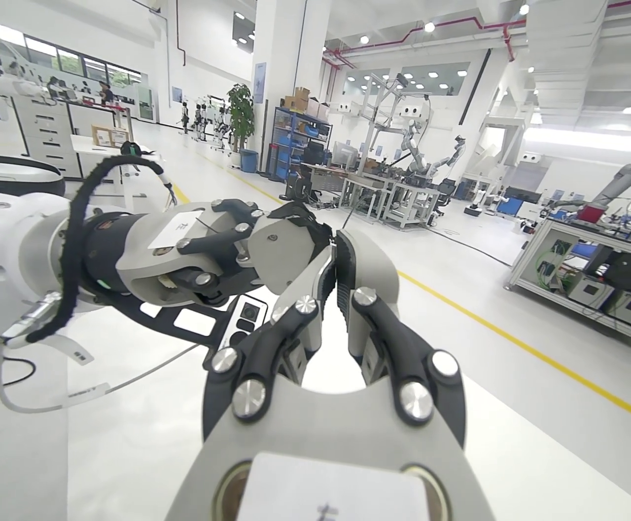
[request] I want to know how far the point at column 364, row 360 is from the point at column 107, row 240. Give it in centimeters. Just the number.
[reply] 17.4
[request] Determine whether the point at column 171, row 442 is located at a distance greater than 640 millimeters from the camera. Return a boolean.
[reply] false
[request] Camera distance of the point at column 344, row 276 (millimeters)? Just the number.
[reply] 110
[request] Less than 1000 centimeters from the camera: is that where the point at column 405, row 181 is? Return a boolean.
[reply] true
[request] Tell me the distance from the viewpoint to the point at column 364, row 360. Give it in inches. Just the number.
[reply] 3.5
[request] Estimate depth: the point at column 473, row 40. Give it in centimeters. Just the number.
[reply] 491.6
